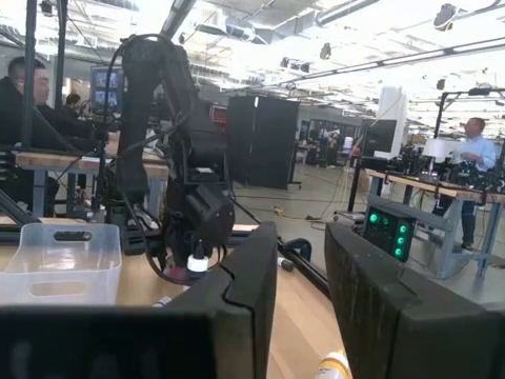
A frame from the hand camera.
### Against the white cap seen at (197,264), is the orange-yellow bottle seen at (337,359) positioned right or left in this shot?
right

### In the image, going from the white cap seen at (197,264) to the orange-yellow bottle seen at (337,359), is the direction up or down?
down

